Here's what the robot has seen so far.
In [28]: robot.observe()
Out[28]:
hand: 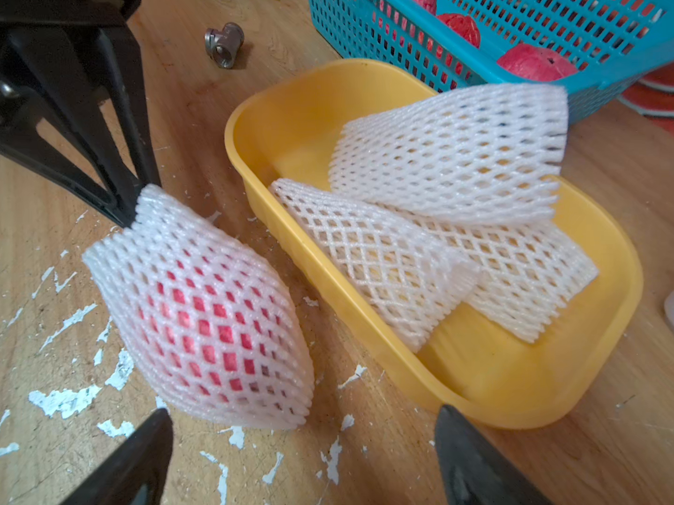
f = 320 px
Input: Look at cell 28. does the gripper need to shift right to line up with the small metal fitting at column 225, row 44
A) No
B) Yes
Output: A) No
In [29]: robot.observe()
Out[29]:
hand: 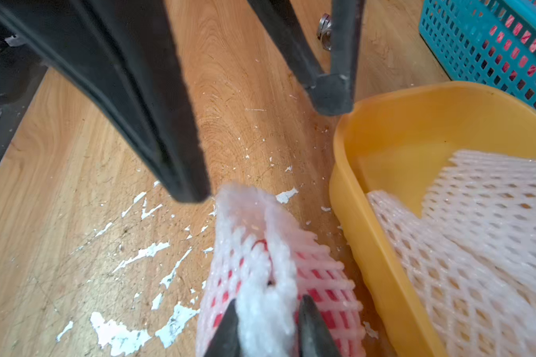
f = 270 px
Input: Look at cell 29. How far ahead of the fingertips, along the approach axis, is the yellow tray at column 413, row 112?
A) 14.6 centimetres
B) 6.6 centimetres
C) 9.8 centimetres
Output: A) 14.6 centimetres
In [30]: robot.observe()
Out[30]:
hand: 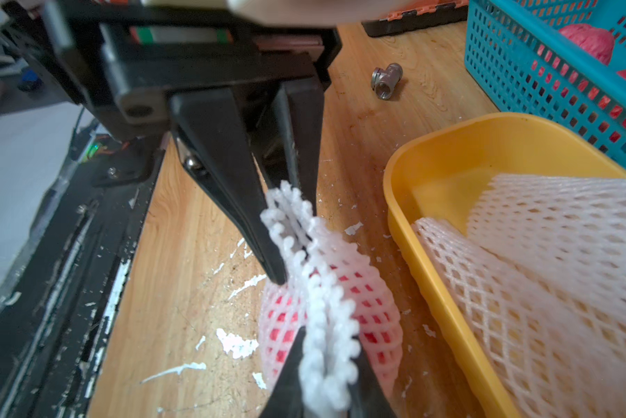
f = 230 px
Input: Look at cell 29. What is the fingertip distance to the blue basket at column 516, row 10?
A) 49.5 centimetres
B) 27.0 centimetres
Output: B) 27.0 centimetres
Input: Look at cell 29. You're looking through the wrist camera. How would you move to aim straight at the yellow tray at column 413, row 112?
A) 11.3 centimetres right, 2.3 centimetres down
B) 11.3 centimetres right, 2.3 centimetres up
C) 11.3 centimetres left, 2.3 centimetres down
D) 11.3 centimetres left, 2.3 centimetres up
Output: B) 11.3 centimetres right, 2.3 centimetres up
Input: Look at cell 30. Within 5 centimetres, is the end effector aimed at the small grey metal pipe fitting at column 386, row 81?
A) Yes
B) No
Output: B) No
